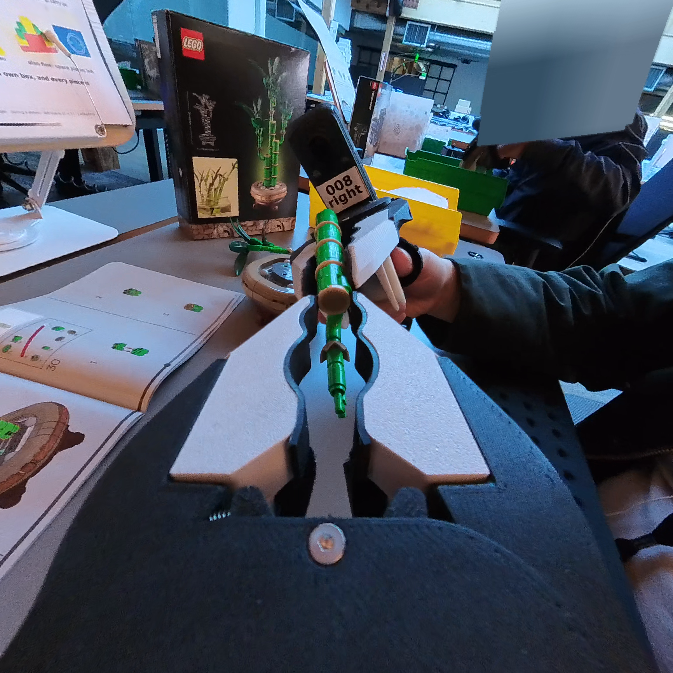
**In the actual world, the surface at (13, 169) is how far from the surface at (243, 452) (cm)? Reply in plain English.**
The distance separating the surface at (13, 169) and the surface at (243, 452) is roughly 307.5 cm.

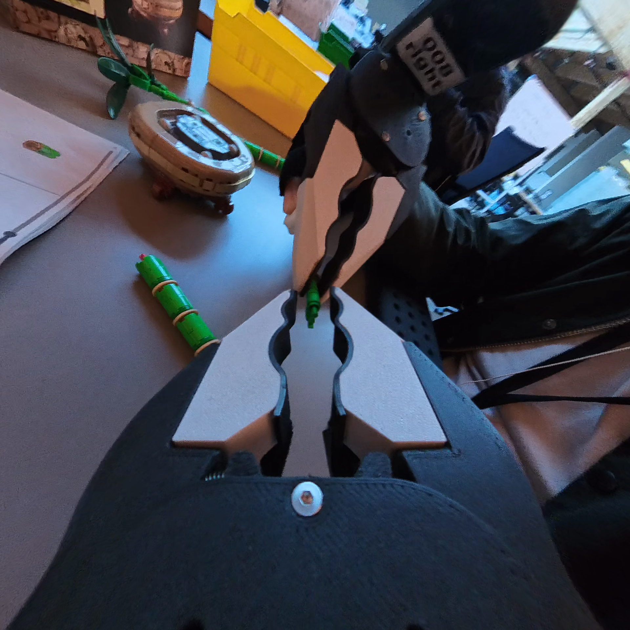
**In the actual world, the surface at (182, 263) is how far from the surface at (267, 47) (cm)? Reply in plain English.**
The distance separating the surface at (182, 263) and the surface at (267, 47) is roughly 39.3 cm.

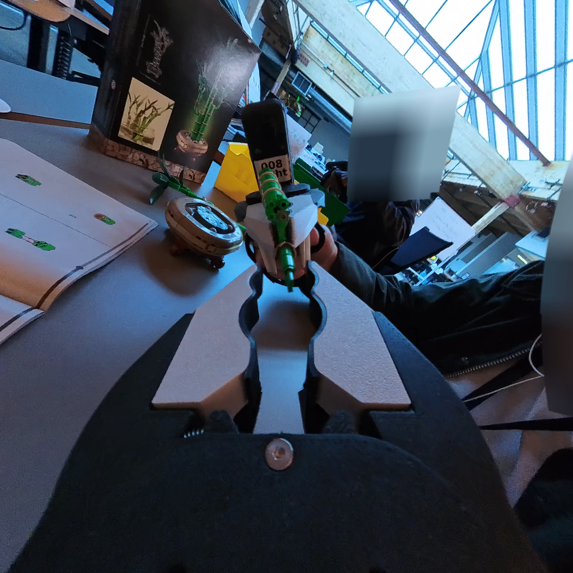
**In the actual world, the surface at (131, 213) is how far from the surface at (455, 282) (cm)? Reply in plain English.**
The distance separating the surface at (131, 213) and the surface at (455, 282) is roughly 51.5 cm.

